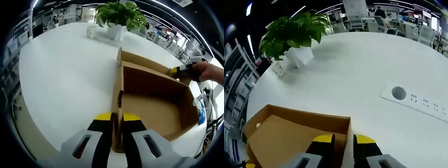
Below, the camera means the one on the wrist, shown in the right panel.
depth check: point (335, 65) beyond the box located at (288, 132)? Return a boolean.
true
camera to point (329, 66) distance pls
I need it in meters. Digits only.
0.332
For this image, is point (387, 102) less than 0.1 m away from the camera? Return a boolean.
false
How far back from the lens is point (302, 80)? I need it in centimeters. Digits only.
32.8
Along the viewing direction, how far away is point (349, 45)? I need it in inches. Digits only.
17.3
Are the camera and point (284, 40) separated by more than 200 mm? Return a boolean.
true
